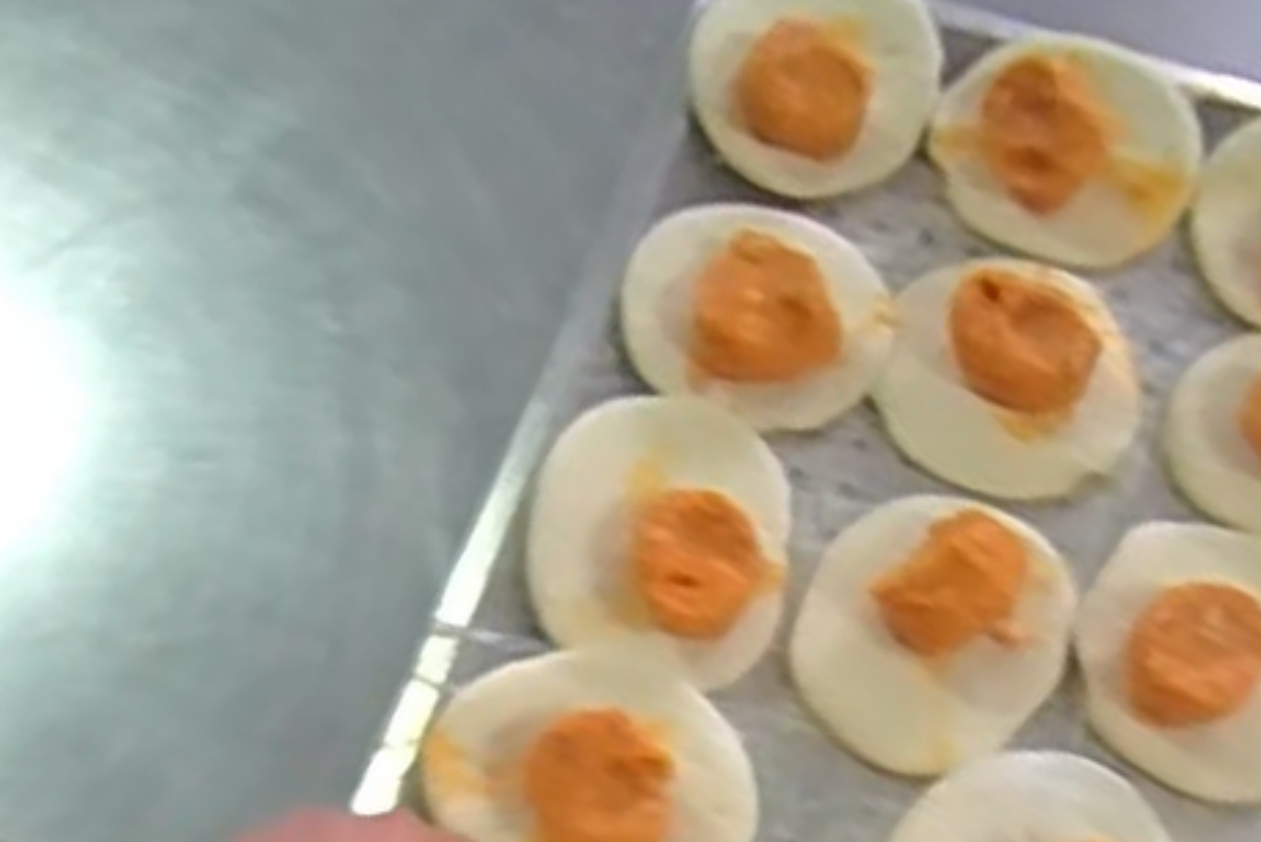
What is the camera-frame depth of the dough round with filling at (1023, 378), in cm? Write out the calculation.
Edge pixels: (870, 392), (1142, 392)
Real size across the view ≈ 8.6 cm
Size in the image = 1142 - 870 = 272 px
Focal length ≈ 1760 px
Distance from the camera = focal length * real size / size in the image = 1760 * 8.6 / 272 = 55.6 cm
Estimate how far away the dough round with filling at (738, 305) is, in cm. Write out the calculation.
Edge pixels: (617, 317), (890, 317)
Real size across the view ≈ 8.8 cm
Size in the image = 890 - 617 = 273 px
Distance from the camera = focal length * real size / size in the image = 1760 * 8.8 / 273 = 56.7 cm
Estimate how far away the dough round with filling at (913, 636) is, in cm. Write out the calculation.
Edge pixels: (788, 636), (1067, 636)
Real size across the view ≈ 8.1 cm
Size in the image = 1067 - 788 = 279 px
Distance from the camera = focal length * real size / size in the image = 1760 * 8.1 / 279 = 51.1 cm
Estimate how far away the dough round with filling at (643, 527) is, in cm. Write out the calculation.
Edge pixels: (699, 398), (699, 689)
Real size across the view ≈ 8.8 cm
Size in the image = 689 - 398 = 291 px
Distance from the camera = focal length * real size / size in the image = 1760 * 8.8 / 291 = 53.2 cm
